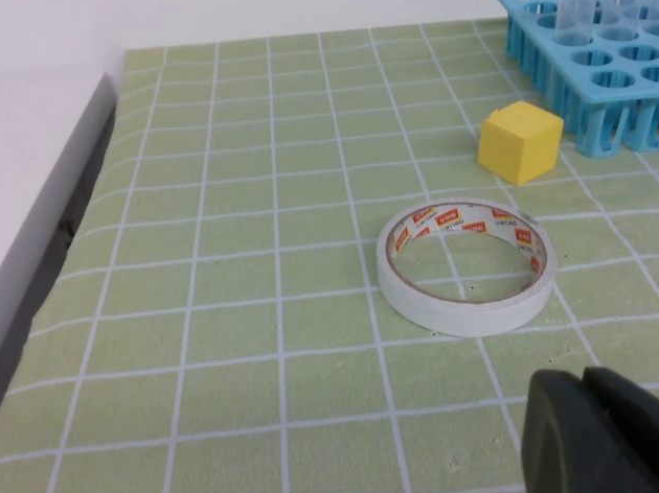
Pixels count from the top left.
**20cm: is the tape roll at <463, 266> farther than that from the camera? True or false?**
true

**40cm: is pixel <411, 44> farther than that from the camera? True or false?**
true

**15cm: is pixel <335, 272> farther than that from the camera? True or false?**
true

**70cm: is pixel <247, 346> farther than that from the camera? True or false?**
false

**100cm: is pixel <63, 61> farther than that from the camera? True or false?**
false

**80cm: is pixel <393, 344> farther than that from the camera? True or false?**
false

